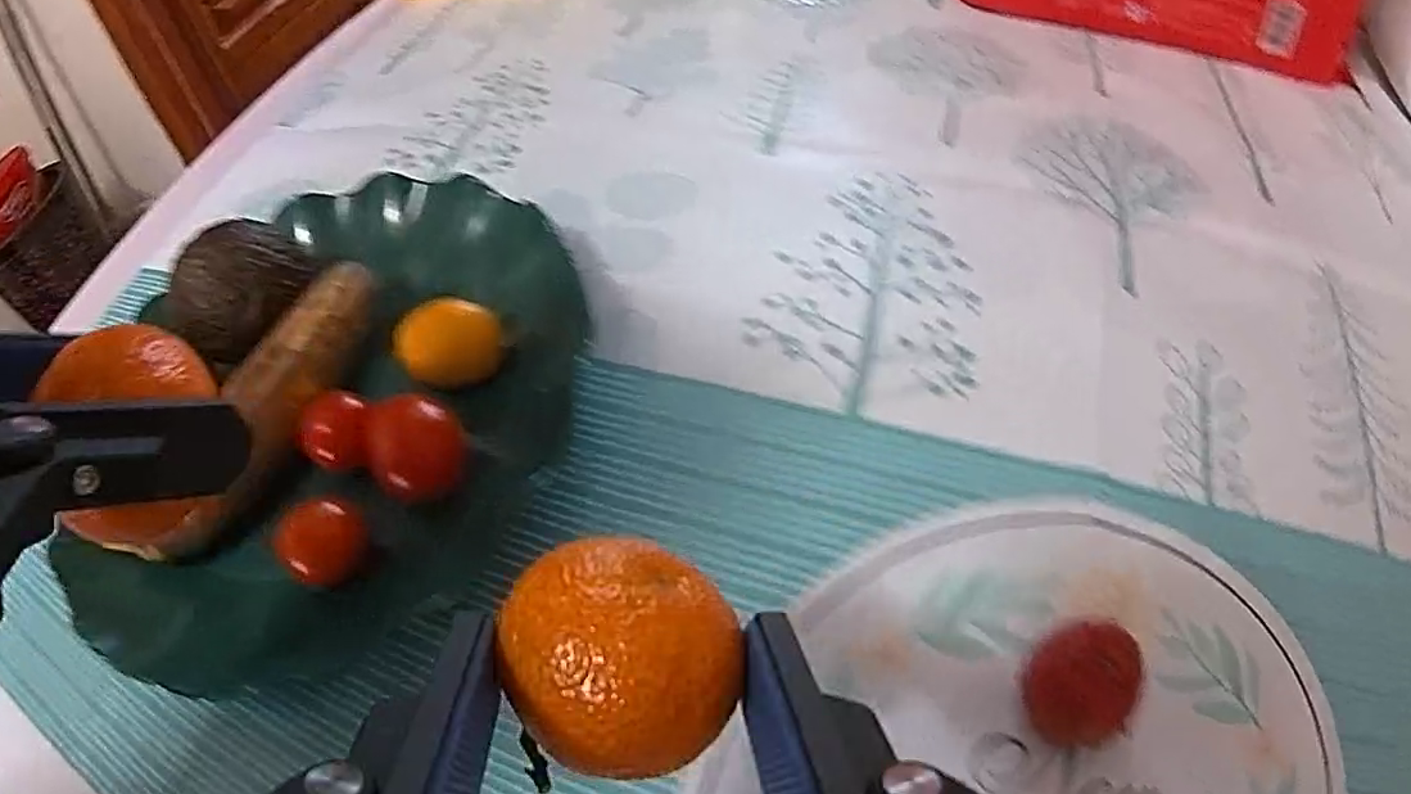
To guard the large orange at (619,648) against a sideways collision with the red fruit at (1082,677), on which side of the large orange at (619,648) should a bumper go, right or left?
right
If the large orange at (619,648) is dragged toward the red fruit at (1082,677), which side of the large orange at (619,648) trails, left or right?
left
